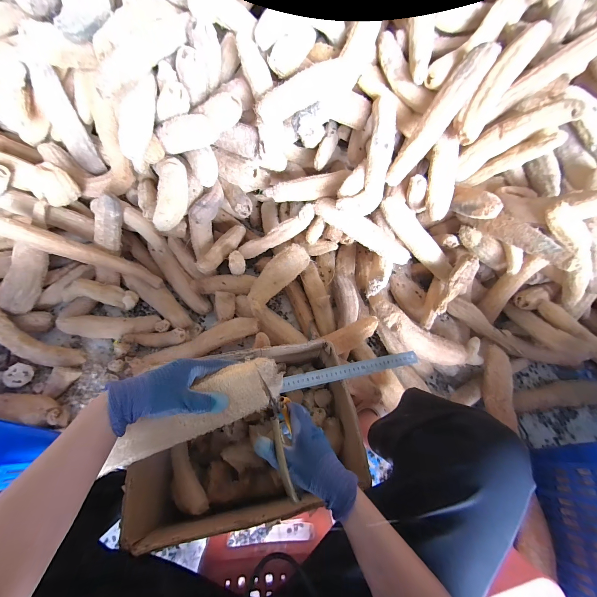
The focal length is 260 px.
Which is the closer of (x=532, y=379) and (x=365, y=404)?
(x=365, y=404)

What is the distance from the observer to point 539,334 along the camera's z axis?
82.1 cm

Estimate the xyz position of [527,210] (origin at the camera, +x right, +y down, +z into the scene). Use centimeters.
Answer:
(70.2, -27.0, 80.6)

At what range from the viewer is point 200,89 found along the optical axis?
2.478 ft

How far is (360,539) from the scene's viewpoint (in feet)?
0.981

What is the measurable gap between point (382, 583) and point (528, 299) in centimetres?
93.2

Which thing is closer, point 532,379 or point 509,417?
point 509,417

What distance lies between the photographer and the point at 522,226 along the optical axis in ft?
2.507

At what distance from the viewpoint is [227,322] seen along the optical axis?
0.822 m

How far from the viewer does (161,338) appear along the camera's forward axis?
33.48 inches

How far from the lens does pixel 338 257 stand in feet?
3.303

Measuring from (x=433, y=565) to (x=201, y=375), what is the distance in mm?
354

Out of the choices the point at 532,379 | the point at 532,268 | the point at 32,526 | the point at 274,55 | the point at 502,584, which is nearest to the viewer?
the point at 32,526

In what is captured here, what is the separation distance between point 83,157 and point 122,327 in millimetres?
603

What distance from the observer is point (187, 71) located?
67.8 centimetres

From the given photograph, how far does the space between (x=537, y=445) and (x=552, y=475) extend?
135 mm

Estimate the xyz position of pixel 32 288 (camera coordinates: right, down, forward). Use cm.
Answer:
(-81.6, -3.0, 80.8)

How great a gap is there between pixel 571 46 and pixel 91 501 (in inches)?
60.25

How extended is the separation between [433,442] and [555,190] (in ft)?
3.170

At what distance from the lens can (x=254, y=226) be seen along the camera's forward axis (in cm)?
114.9

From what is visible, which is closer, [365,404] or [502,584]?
[502,584]

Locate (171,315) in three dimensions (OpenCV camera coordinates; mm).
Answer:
(-429, 57, 885)

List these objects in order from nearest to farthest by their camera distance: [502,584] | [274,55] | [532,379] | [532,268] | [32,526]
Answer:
1. [32,526]
2. [502,584]
3. [274,55]
4. [532,268]
5. [532,379]
